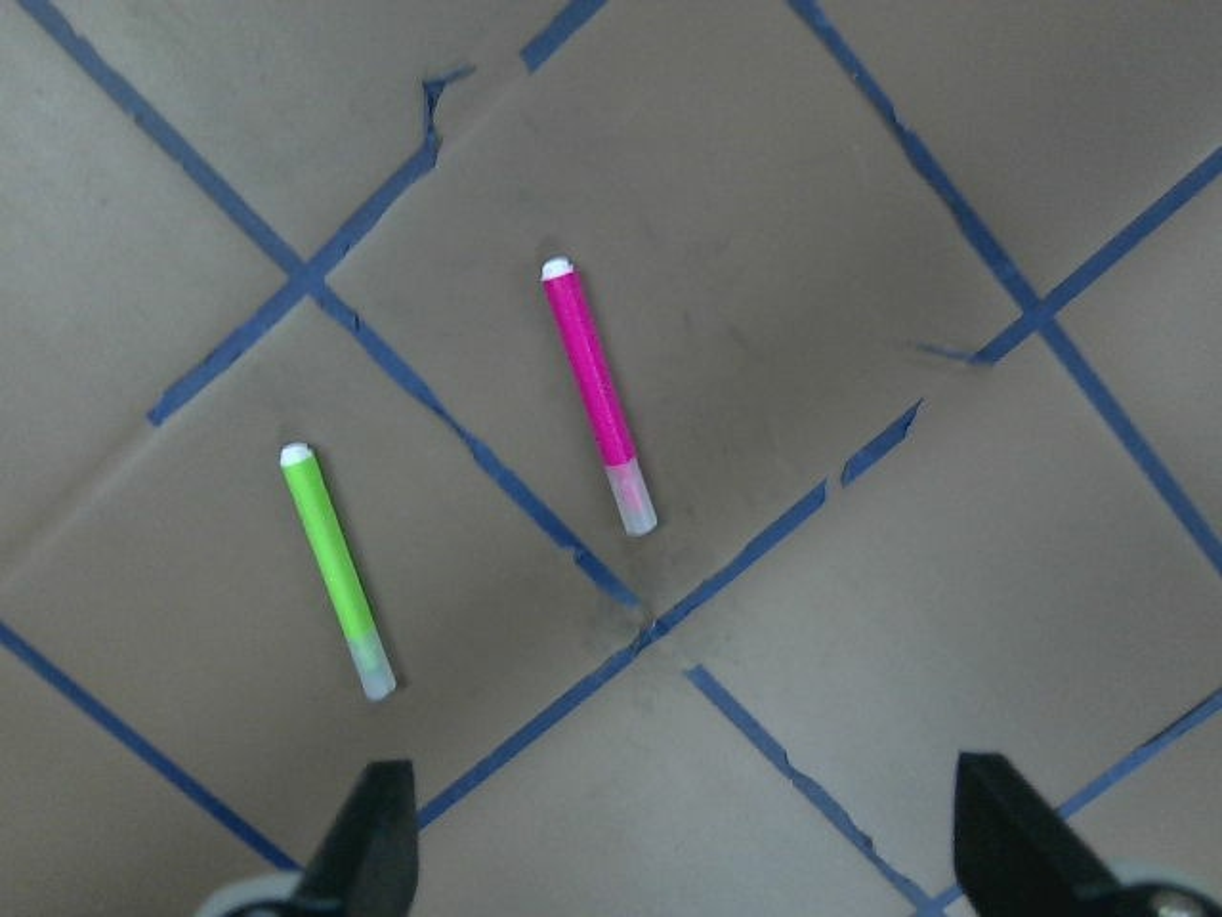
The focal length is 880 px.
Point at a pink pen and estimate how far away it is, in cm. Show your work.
Pixel: (562, 285)
Edge pixels: (553, 258), (645, 534)
Size in the image = sqrt((645 - 553)^2 + (534 - 258)^2) = 291 px
True size: about 13.5 cm
Depth = focal length * true size / size in the image = 880 * 13.5 / 291 = 40.8 cm
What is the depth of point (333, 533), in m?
0.416
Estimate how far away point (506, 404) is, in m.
0.413
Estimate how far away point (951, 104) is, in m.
0.385
